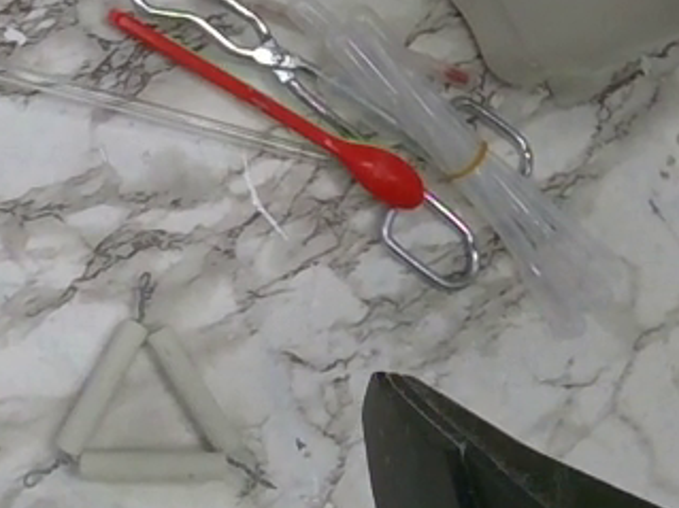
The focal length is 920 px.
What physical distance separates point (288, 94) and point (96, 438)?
158 mm

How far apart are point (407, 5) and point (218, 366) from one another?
17.4 cm

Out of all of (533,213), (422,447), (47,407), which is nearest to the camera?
(422,447)

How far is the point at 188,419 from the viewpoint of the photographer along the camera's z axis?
0.351 m

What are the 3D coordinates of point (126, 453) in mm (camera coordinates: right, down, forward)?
(-79, 75, 335)

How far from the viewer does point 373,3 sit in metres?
0.402

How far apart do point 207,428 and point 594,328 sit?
177mm

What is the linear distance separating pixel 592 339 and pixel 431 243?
0.084 m

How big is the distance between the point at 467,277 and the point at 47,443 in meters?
0.184

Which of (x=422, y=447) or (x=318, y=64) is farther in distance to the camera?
(x=318, y=64)

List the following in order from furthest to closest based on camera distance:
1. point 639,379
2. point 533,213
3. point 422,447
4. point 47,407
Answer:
point 639,379, point 533,213, point 47,407, point 422,447

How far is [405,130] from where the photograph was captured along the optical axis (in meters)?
0.379

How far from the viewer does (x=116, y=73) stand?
14.04 inches

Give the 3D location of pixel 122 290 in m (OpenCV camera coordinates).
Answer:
(-0.084, 0.014, 0.348)

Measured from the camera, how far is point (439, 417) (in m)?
0.125

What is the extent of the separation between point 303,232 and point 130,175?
0.241ft

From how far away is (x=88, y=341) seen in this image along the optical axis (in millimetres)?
341

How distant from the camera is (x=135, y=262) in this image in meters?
0.351

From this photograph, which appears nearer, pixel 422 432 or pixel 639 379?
pixel 422 432

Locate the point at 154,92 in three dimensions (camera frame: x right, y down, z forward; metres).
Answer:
(-0.074, -0.064, 0.362)

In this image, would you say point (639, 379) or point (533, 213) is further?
point (639, 379)

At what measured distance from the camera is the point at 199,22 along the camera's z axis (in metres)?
0.364

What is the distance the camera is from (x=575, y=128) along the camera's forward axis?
43.1cm
